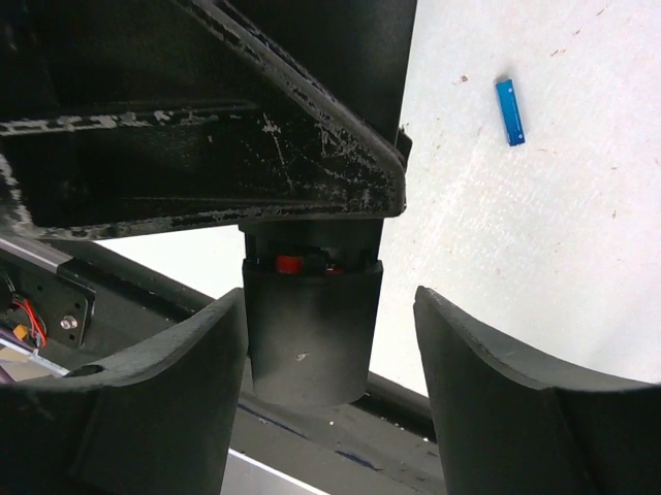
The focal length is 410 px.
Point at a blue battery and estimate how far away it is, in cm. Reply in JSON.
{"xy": [506, 111], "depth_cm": 26.7}
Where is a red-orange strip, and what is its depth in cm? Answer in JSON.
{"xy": [283, 264], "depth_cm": 10.8}
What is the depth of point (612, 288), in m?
0.303
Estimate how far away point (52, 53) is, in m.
0.079
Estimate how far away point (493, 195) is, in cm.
29.4
